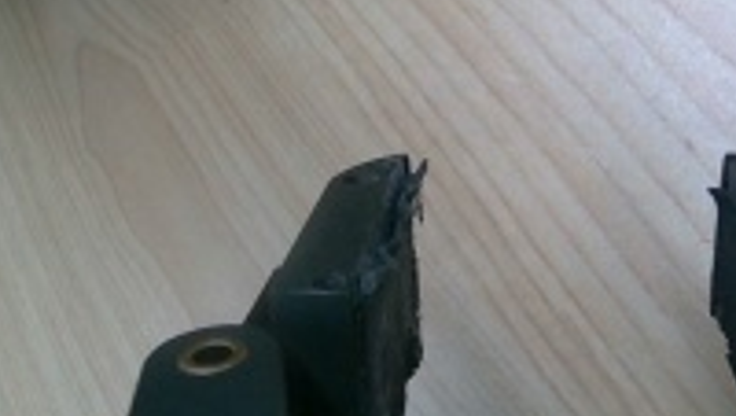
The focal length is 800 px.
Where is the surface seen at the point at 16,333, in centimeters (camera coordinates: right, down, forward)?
(-8.5, 3.1, 21.5)

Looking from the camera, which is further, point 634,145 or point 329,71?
point 329,71

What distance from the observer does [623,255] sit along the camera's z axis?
144 millimetres

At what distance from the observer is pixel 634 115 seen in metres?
0.150

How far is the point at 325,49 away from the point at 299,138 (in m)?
0.022

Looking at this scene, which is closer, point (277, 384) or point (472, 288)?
point (277, 384)

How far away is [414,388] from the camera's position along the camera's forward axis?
158 mm

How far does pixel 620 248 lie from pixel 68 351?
0.439 feet

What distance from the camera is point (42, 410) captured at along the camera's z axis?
0.670ft

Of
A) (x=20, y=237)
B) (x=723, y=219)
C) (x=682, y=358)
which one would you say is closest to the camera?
(x=723, y=219)

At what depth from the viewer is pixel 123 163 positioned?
0.214 m

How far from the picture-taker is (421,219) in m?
0.167

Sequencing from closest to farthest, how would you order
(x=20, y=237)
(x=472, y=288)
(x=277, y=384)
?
(x=277, y=384)
(x=472, y=288)
(x=20, y=237)

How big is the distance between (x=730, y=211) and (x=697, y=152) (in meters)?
0.058

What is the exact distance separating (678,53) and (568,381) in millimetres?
67

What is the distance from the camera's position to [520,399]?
5.79 inches

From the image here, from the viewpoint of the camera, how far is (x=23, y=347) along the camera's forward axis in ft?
0.699

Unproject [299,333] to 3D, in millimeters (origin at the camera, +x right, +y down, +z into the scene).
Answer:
(-6, 11, 75)

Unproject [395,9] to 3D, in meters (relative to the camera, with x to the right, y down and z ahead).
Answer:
(0.007, -0.046, 0.185)

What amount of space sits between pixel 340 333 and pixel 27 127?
0.613 ft

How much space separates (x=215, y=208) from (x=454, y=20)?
7.1 centimetres

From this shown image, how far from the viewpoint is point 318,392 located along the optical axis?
0.077 meters

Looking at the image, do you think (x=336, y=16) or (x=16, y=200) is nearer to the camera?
(x=336, y=16)
